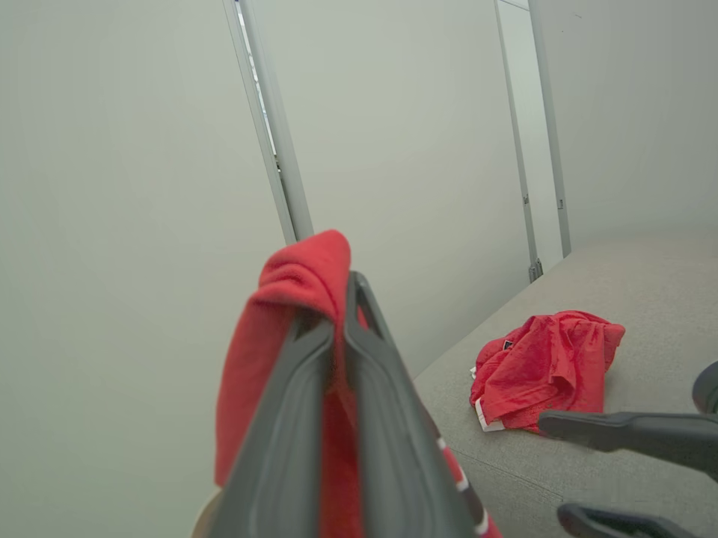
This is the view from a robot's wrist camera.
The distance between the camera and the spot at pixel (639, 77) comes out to 1015 millimeters.
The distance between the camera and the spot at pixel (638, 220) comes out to 1170 millimeters.
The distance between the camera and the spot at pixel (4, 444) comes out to 457 millimeters.
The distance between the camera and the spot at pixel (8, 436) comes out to 460 millimeters.
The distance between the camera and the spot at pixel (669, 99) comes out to 982 millimeters.
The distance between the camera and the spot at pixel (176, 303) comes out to 609 millimeters.
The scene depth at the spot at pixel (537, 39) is 1205 millimeters.
